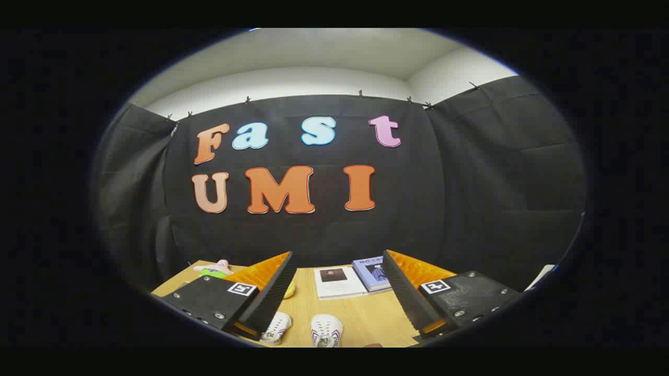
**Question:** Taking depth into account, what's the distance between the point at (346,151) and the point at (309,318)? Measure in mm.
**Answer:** 935 millimeters

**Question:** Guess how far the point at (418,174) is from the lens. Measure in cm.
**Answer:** 102.4 centimeters

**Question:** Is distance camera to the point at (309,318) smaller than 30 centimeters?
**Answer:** no

